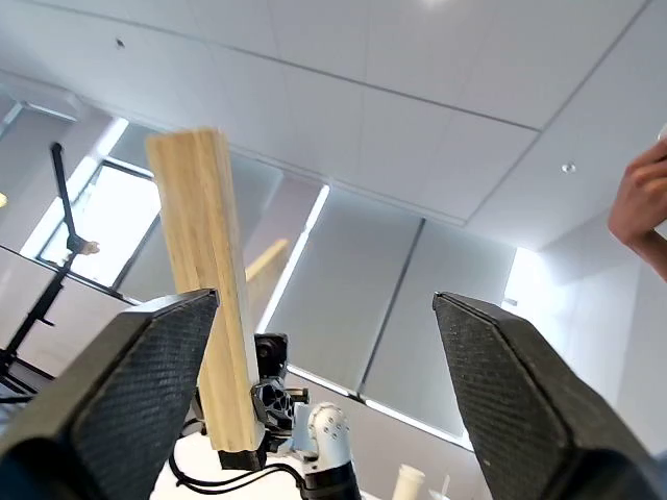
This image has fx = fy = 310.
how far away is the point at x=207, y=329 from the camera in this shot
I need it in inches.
3.8 inches
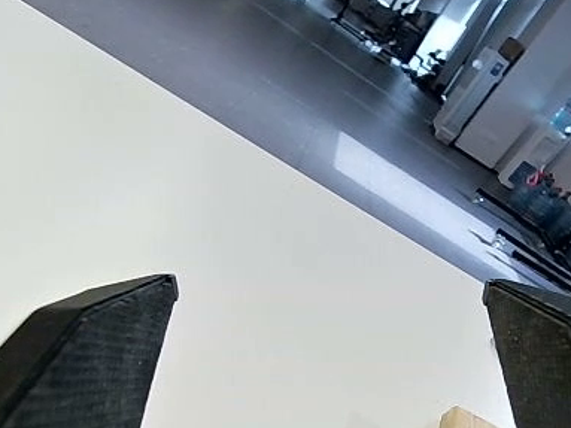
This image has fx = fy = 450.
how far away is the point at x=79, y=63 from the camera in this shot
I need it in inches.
17.5 inches
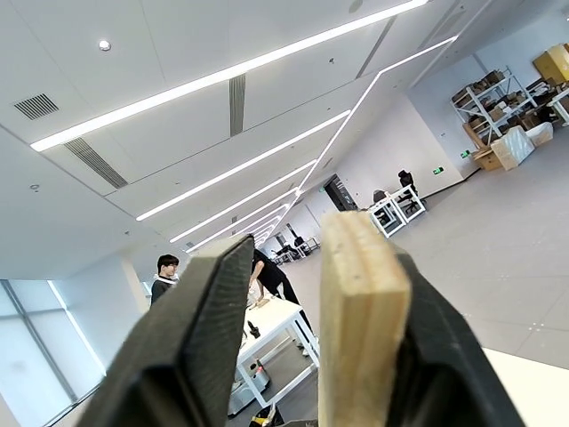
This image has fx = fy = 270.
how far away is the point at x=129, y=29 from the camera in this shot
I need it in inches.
63.0 inches
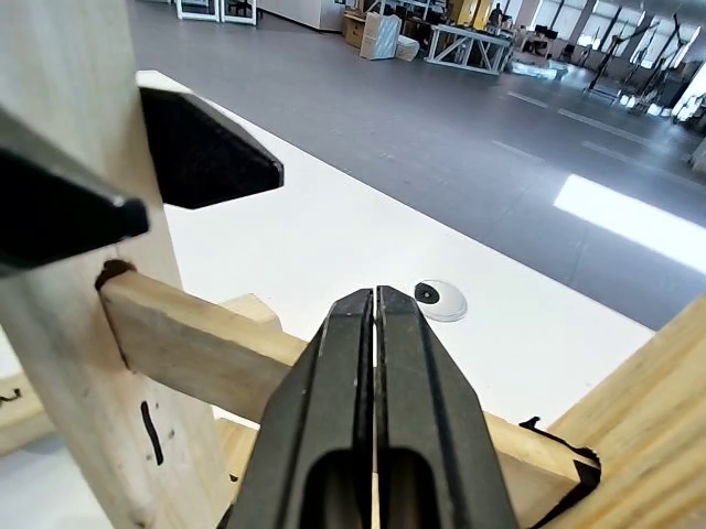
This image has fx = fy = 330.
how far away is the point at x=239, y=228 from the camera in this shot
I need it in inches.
13.5 inches
